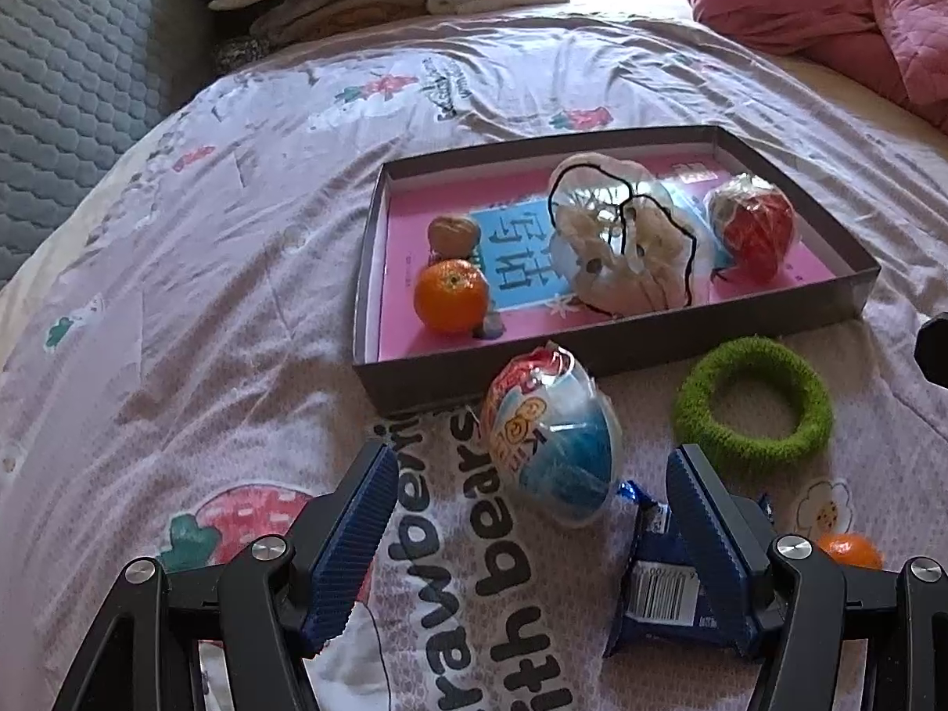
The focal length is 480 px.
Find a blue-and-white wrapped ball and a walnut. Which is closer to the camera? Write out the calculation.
Blue-and-white wrapped ball: pixel (553, 438), depth ≈ 15.7 cm
Walnut: pixel (453, 236), depth ≈ 29.7 cm
Depths: 15.7 < 29.7
Closer: blue-and-white wrapped ball
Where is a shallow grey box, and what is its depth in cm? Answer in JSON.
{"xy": [608, 353], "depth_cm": 23.0}
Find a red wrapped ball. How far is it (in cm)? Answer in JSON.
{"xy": [752, 227], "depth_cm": 25.9}
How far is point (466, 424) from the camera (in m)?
0.223
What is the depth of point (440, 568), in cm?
17.0
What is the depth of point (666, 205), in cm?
25.3
